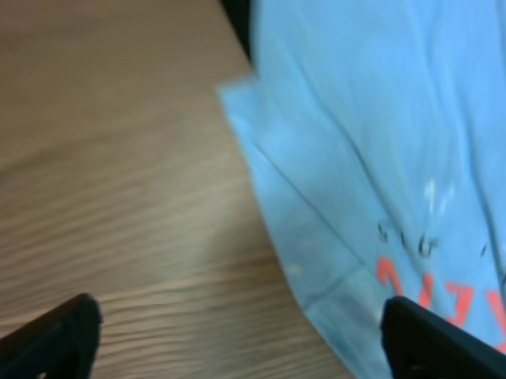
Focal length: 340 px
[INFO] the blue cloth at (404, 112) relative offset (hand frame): right by 4.4 inches, up by 0.8 inches and forward by 6.5 inches
